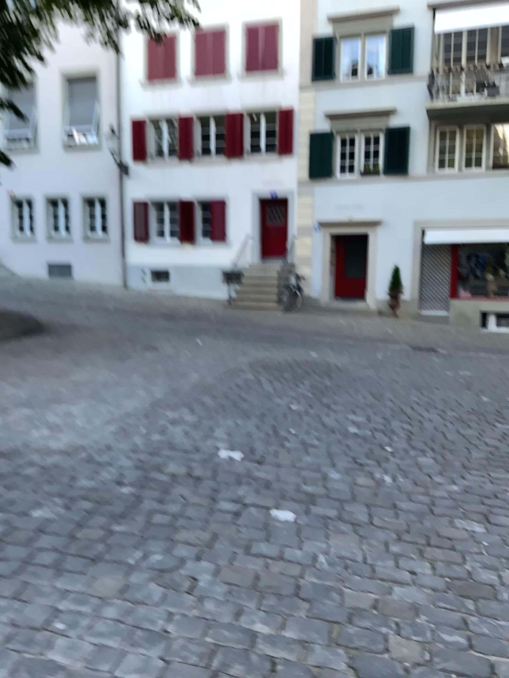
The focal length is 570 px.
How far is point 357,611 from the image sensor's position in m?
2.13

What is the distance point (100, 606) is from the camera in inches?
80.5

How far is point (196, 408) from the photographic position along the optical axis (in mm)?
4906

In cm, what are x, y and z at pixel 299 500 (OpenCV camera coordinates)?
(25, 92, 309)

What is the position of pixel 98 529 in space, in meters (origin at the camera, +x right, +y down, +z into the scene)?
(-0.72, 0.91, 2.62)

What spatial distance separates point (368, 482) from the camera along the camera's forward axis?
3428mm

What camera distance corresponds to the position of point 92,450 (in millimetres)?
3666

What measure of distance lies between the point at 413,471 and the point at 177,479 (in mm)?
1513

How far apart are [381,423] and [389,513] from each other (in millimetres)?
1826

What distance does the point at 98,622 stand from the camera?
6.42ft

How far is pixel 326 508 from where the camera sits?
9.87 feet

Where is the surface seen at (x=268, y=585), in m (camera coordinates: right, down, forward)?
(0.06, 1.01, 2.25)

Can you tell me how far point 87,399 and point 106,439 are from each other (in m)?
1.09

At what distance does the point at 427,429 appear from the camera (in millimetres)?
4684

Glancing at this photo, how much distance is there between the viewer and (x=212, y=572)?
7.60 ft

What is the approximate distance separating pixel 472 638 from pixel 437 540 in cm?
75

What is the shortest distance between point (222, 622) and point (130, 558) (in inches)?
22.1
